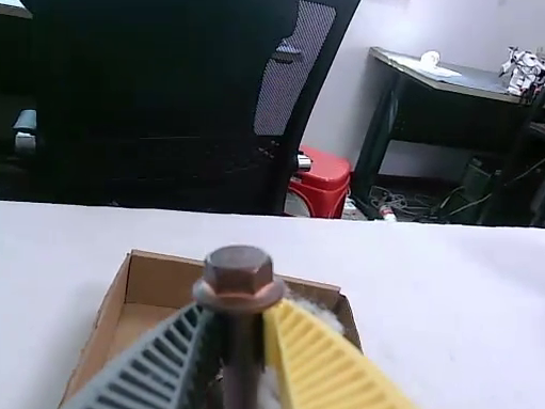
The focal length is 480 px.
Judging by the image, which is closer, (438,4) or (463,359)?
(463,359)

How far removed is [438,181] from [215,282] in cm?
240.5

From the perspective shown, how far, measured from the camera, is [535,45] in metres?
2.213

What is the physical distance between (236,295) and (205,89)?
60.7 centimetres

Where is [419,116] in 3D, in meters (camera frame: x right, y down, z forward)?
(0.601, -0.358, 2.022)

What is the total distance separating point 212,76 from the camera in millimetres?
678

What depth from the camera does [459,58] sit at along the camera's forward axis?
2.162 meters

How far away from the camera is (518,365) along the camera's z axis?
42.7cm

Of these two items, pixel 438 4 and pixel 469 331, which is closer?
pixel 469 331

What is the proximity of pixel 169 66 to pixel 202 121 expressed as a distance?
0.315ft

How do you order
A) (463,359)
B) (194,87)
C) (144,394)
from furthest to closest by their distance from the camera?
1. (194,87)
2. (463,359)
3. (144,394)

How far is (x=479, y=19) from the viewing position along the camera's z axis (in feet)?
6.856

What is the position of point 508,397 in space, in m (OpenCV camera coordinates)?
(0.183, 0.150, 0.388)

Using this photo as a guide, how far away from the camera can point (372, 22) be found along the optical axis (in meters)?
1.974

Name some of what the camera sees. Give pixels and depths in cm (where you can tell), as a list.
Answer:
- office chair (160, 82)
- copper bolt (239, 286): 11.3 cm

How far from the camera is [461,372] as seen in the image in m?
0.398

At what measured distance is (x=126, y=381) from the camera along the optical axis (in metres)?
0.092

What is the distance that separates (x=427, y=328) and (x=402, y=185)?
1956mm
